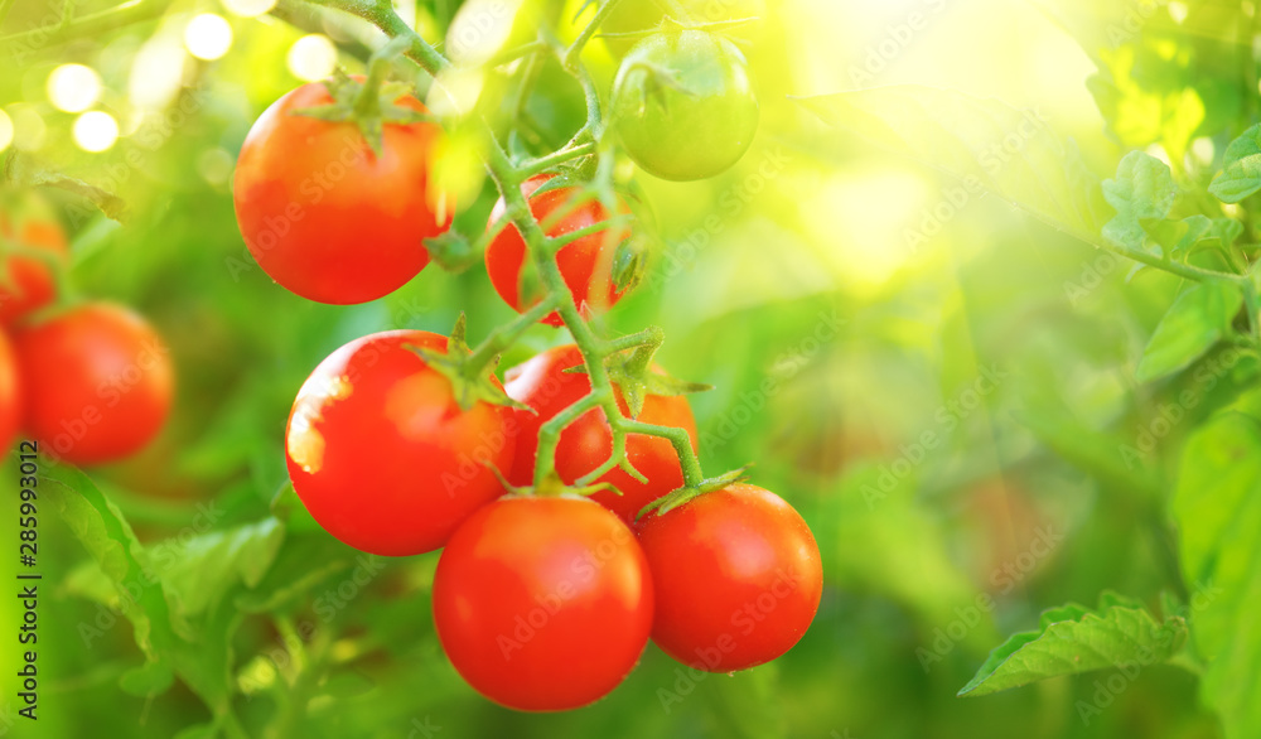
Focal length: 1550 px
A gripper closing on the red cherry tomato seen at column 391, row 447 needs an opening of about 2.9 centimetres.
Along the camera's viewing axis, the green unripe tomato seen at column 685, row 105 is 21.4 centimetres out.
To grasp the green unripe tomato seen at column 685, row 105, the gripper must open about 2.1 centimetres.
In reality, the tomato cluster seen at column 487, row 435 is 8.2 centimetres wide.
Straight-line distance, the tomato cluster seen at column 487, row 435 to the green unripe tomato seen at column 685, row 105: 5.4 centimetres.
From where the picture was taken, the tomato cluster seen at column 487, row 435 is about 22.0 centimetres away.
